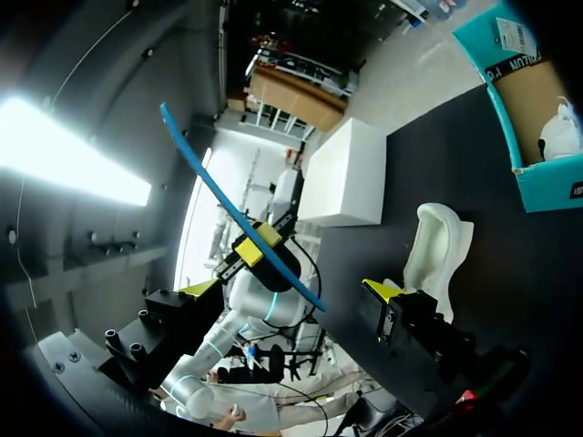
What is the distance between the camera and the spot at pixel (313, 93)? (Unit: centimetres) ~285.2 cm.
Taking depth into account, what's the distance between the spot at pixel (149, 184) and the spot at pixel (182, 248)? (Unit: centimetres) ~282.3 cm.
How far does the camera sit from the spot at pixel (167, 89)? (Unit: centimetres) ~254.0 cm.
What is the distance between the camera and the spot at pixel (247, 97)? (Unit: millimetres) ~3826 mm.
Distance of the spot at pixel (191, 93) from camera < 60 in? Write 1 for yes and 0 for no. 0
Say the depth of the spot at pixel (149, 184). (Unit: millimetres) ~1991 mm.
